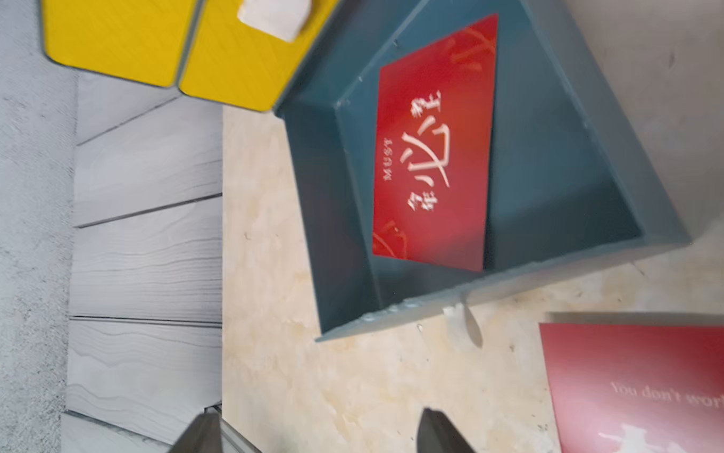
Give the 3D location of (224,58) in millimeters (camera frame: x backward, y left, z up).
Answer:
(-223, 91, 103)

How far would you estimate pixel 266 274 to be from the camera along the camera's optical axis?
1.465ft

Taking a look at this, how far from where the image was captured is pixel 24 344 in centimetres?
47.2

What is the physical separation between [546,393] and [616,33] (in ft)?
0.526

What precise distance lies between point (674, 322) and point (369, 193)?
7.32 inches

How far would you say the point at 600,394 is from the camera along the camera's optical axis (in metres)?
0.172

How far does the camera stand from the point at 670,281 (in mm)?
158

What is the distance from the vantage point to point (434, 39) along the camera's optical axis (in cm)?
24.1

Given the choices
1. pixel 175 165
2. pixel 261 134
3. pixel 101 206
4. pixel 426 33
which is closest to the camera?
pixel 426 33

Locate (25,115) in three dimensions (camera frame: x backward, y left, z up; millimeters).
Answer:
(-496, 527, 161)

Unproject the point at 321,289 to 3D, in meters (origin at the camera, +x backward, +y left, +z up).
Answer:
(-0.253, 0.030, -0.041)

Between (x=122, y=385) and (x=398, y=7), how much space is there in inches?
24.61

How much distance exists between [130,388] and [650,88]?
68.9 centimetres

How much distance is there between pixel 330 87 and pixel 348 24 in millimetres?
59

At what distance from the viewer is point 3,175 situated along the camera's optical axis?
0.472 m

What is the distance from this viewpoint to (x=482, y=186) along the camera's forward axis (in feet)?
0.701

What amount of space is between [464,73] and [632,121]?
90 mm

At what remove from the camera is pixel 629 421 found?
0.165 m

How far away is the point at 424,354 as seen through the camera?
0.249 metres

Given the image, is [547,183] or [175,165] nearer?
[547,183]

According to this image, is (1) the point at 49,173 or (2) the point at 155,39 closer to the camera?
(2) the point at 155,39

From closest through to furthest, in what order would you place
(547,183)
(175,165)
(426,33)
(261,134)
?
1. (547,183)
2. (426,33)
3. (261,134)
4. (175,165)

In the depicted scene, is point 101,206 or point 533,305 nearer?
point 533,305
